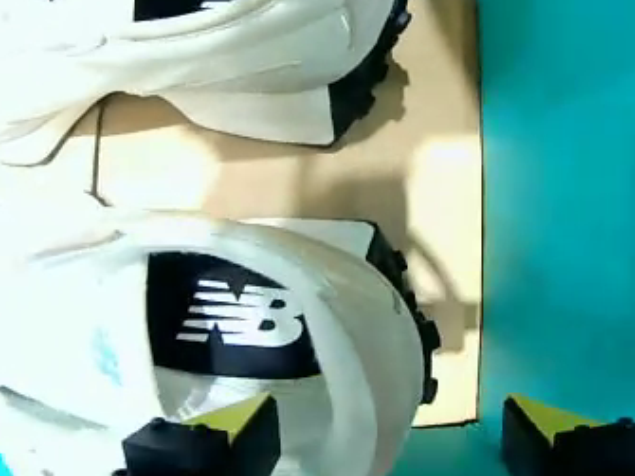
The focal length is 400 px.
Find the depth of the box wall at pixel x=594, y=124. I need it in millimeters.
In this image, the depth of the box wall at pixel x=594, y=124 is roughly 97 mm.
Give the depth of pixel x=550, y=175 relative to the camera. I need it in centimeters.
In camera coordinates, pixel x=550, y=175 has a depth of 12.5 cm.
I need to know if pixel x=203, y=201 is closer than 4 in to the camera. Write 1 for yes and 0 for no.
0
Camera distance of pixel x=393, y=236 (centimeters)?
Along the camera's viewing axis, pixel x=393, y=236 is 19.5 cm out.
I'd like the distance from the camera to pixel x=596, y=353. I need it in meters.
Pixel x=596, y=353 lies at roughly 0.095 m from the camera.
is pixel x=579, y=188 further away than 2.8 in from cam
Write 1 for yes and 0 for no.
1
